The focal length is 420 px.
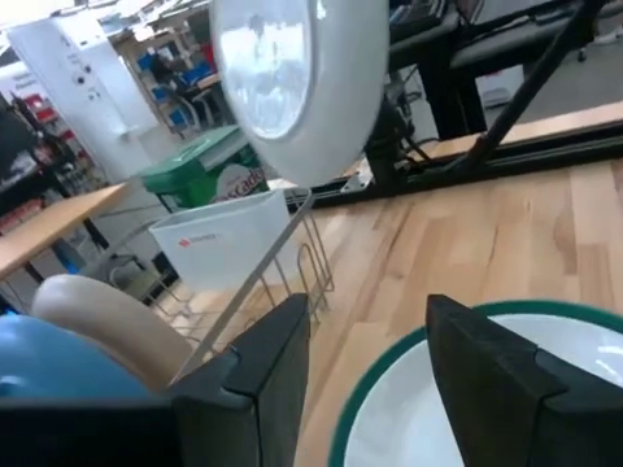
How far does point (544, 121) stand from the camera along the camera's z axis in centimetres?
66.1

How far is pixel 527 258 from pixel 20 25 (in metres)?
4.50

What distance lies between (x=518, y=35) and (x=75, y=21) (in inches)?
164.44

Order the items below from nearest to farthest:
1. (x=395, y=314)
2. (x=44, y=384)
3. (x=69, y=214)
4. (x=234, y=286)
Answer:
(x=44, y=384) → (x=395, y=314) → (x=234, y=286) → (x=69, y=214)

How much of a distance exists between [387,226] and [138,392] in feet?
1.29

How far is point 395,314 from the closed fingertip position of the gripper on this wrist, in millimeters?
349

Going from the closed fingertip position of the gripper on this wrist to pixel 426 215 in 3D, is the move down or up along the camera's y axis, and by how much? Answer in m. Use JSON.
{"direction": "up", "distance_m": 0.044}

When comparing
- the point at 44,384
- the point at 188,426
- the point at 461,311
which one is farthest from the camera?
the point at 44,384

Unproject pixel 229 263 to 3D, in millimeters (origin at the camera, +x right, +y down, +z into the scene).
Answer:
(-96, 36, 499)

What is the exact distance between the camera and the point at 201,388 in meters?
0.06

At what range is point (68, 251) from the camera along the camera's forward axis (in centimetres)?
220.4

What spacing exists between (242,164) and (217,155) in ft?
0.15

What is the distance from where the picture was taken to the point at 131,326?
1.108ft

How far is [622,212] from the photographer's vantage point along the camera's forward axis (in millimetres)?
424

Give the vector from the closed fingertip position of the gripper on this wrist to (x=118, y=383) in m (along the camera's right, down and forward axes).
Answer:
(-0.158, 0.092, 0.208)

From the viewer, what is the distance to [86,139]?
3.99 metres

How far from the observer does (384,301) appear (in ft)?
1.54

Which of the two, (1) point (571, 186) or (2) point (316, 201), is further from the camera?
(2) point (316, 201)

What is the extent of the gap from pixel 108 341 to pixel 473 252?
0.38 meters

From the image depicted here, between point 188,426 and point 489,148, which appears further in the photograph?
point 489,148

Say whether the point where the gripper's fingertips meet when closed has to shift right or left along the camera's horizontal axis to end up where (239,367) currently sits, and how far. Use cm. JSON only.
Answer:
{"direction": "left", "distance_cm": 2.7}

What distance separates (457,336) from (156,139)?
470.8 centimetres

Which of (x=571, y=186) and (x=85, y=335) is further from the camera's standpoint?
(x=571, y=186)

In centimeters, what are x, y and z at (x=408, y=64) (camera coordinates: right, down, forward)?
(23.3, -40.7, 100.2)

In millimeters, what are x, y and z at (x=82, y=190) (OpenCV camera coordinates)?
(-1583, -300, 2973)

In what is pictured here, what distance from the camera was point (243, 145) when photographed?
0.67 metres

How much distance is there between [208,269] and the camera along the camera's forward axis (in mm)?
523
